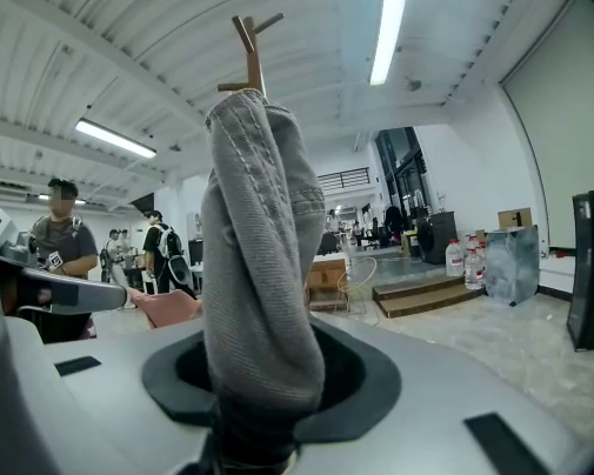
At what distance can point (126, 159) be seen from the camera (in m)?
2.432

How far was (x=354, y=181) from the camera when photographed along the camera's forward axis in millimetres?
7075

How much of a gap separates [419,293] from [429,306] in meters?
0.451

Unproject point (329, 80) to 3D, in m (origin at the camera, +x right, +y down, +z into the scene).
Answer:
(0.522, -2.125, 1.926)

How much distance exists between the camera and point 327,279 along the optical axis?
2.653 m

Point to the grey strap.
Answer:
(258, 236)

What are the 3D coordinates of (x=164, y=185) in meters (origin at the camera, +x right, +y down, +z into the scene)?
(-3.219, -1.247, 3.498)

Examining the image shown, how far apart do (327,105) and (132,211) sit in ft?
20.526

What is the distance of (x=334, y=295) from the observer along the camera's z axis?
2.887 m

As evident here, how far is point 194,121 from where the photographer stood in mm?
1934

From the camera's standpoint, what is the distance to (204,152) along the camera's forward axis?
3.069 metres

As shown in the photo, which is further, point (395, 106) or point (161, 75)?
point (395, 106)

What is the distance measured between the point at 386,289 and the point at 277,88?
3418 mm

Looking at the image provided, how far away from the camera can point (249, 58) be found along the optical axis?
28.1cm

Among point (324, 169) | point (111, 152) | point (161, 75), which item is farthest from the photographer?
point (324, 169)

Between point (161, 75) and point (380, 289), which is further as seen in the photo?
point (380, 289)

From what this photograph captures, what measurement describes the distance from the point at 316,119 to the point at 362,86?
98.3cm

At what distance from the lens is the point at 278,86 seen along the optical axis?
6.227ft
